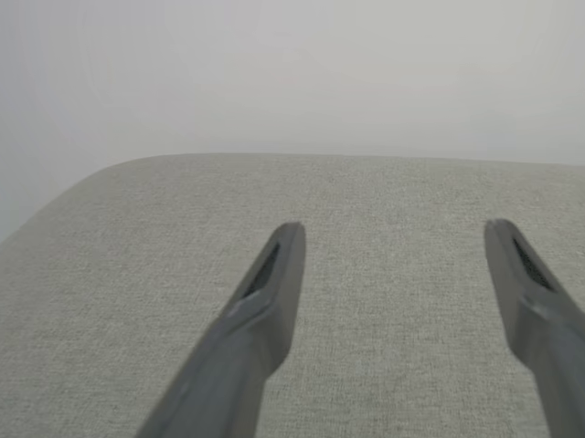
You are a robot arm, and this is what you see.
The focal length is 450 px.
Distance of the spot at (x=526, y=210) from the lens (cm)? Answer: About 35.2 cm from the camera.
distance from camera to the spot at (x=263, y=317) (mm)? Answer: It's about 83 mm away.
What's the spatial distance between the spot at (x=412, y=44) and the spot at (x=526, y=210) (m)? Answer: Straight line: 0.287 m.
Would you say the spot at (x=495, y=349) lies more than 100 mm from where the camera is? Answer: Yes.
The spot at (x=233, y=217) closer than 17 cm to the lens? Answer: No.
